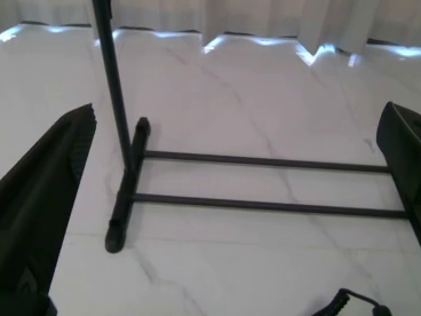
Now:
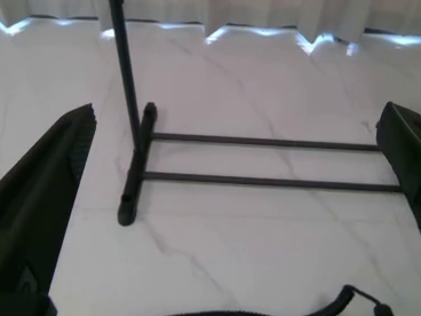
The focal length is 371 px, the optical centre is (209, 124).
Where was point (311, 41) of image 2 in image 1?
[312, 52]
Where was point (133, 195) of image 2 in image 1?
[122, 219]
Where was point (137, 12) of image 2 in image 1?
[132, 19]
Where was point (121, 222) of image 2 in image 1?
[109, 249]
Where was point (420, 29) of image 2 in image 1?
out of view
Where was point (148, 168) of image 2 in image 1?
[138, 190]
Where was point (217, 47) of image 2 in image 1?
[215, 57]
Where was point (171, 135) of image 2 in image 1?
[164, 153]
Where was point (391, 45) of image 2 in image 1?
[395, 56]
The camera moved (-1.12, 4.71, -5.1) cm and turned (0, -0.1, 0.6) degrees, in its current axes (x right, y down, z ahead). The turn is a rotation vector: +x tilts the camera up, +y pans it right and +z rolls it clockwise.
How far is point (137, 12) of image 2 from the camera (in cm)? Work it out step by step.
Match in image 1: (132, 19)
Lens distortion: small
Without the rotation = (132, 19) rotated by (0, 0.1, -0.6) degrees = (132, 20)
Shift in y = 20 − 12 = 8 px, too small to triangulate
Depth ≈ 150.2 cm
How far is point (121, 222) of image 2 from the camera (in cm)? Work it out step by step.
Match in image 1: (109, 249)
Lens distortion: small
Without the rotation = (109, 249) rotated by (0, 0.1, -0.6) degrees = (111, 250)
Shift in y = 250 − 222 = 28 px
Pixels from centre = 250 − 124 = 126 px
Depth = (focal length × move down − pixels from centre × move ahead) ÷ shift = (371 × 4.71 − 126 × (-5.1)) ÷ 28 = (1747.41 − (-642.6)) ÷ 28 = 2390.01 ÷ 28 = 85.4 cm
